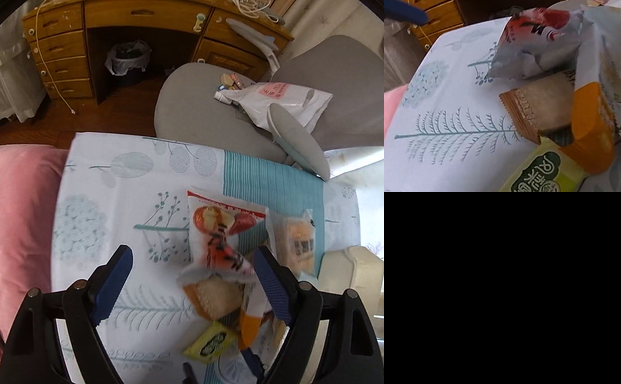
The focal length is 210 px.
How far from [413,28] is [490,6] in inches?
21.38

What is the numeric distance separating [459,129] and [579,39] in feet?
0.45

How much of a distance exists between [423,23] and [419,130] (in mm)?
115

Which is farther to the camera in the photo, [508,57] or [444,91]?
[444,91]

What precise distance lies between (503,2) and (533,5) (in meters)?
0.21

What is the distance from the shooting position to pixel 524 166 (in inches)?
5.17

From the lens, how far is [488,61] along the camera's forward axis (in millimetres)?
254

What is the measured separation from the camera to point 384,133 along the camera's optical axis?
1.442 feet

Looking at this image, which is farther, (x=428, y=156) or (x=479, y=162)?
(x=428, y=156)

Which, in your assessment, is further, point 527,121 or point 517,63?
point 517,63

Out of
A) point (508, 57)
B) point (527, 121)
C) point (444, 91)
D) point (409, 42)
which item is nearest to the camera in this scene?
point (527, 121)

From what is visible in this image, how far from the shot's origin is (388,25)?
1050mm

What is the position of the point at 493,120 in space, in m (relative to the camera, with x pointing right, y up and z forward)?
(-0.009, -0.023, 0.189)

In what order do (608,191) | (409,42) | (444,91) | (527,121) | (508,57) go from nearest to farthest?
(608,191) → (527,121) → (508,57) → (444,91) → (409,42)

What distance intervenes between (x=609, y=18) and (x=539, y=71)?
8.7cm

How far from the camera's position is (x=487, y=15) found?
4.321 ft

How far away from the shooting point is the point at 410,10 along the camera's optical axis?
0.526 ft

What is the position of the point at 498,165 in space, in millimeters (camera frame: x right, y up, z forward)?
(-4, -56, 157)

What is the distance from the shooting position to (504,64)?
0.599 feet

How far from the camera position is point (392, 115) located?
0.47 metres

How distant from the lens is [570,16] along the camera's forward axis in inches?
7.52

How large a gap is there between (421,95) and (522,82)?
0.14 meters

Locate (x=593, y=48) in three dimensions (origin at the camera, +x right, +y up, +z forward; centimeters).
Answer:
(6.3, 3.7, 13.4)
